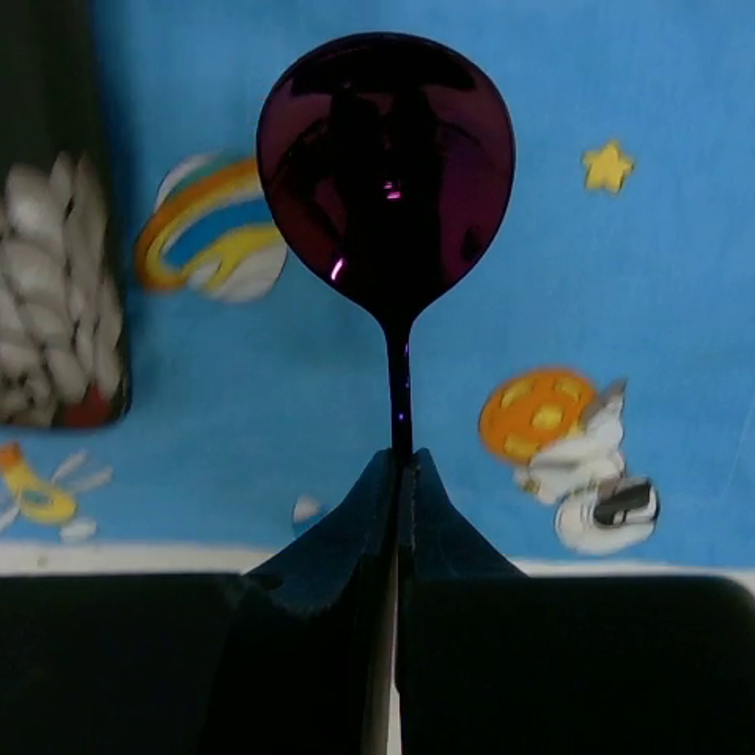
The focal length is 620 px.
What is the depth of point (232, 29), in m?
0.142
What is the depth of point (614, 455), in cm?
19.7
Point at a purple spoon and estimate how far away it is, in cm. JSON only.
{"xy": [386, 134], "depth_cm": 10.3}
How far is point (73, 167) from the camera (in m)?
0.144
